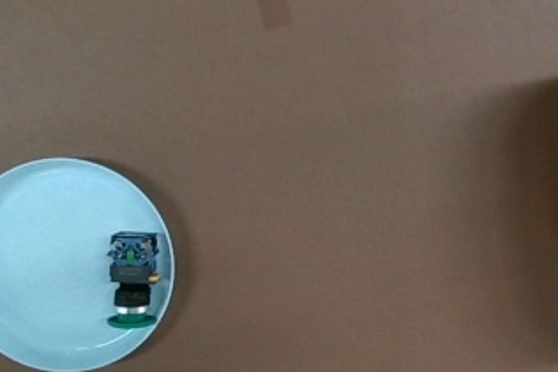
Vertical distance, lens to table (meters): 0.59
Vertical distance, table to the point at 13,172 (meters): 0.02
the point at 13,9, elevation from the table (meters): 0.00
